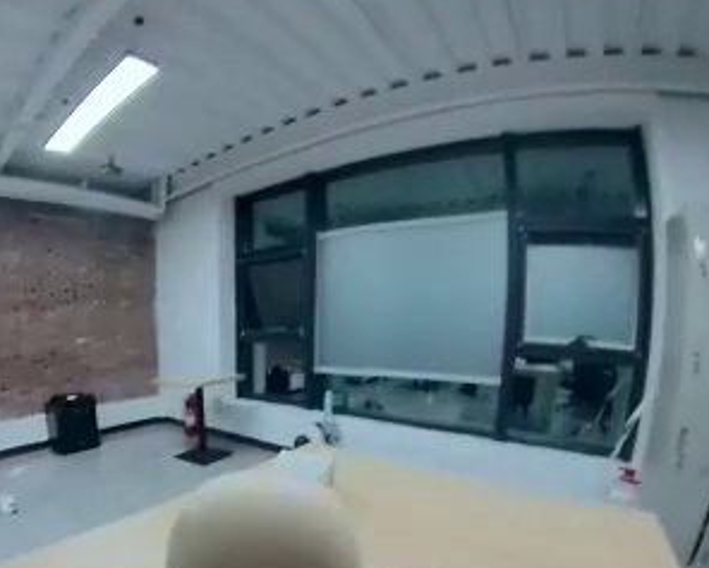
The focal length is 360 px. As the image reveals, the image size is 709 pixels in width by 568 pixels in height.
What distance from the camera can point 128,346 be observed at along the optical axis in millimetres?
3449

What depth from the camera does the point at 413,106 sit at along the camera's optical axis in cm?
265.2

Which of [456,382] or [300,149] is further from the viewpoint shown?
[300,149]

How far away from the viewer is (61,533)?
48.31 inches

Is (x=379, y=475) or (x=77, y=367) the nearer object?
(x=379, y=475)

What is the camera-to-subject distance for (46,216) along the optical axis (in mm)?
2837

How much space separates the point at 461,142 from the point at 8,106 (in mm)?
3313

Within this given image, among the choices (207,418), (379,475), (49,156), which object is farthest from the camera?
(207,418)

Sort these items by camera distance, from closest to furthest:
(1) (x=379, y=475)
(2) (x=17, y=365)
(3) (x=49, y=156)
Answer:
(1) (x=379, y=475)
(2) (x=17, y=365)
(3) (x=49, y=156)

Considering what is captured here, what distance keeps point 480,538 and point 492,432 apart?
86.31 inches

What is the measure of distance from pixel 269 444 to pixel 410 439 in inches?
53.25

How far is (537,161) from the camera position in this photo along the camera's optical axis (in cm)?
267.7

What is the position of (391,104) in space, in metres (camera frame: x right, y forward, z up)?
(0.296, 2.724, 1.303)

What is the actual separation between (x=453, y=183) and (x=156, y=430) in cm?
375.2

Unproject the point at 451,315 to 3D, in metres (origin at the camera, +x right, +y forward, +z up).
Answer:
(0.725, 2.779, -0.213)

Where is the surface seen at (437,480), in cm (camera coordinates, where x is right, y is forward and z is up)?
(23.2, 84.1, -48.1)

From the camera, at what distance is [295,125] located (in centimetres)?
307.2

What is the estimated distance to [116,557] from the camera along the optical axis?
379 mm

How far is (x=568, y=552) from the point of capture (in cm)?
52.4

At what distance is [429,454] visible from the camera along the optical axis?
2552 mm

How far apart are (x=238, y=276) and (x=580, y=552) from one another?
3567mm

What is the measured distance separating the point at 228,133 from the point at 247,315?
1744mm

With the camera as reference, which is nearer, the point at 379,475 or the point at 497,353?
the point at 379,475
